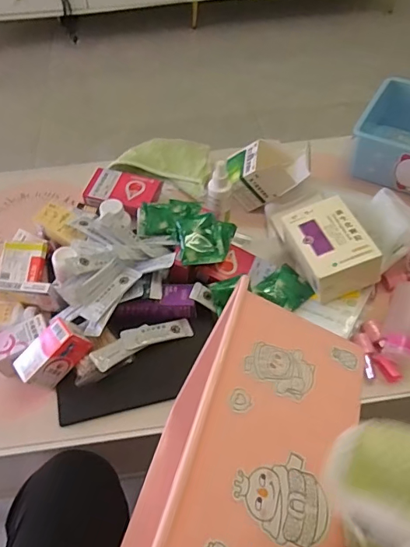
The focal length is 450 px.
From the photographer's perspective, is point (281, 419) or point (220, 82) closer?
point (281, 419)

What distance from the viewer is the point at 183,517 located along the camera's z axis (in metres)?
0.240

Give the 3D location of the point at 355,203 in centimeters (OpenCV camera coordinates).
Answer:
(26.4, -12.3, 80.1)

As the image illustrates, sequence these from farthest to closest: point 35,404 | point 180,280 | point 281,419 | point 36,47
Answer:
point 36,47 > point 180,280 > point 35,404 > point 281,419

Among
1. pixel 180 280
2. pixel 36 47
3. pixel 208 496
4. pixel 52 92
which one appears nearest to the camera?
pixel 208 496

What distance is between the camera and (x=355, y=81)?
184.9cm

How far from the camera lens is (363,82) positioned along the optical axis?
6.056ft

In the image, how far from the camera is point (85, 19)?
215.0 centimetres

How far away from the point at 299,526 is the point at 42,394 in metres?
0.491

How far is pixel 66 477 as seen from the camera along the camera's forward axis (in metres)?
0.493

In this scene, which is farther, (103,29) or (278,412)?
(103,29)

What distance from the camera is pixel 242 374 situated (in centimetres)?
29.9

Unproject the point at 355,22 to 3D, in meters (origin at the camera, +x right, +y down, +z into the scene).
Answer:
(0.769, -1.282, 2.332)

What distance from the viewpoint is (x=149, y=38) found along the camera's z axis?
2110 mm

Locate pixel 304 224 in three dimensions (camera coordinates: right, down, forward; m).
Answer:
(0.161, -0.079, 0.737)

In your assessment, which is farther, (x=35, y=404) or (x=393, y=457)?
(x=35, y=404)

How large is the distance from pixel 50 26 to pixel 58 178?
5.182 feet

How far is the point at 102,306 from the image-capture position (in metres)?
0.665

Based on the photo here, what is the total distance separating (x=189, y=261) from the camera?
695 millimetres

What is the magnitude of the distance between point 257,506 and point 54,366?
440 mm

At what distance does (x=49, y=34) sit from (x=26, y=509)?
2197 millimetres

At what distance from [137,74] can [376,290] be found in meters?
1.562

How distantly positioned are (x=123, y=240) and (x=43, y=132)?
1155mm
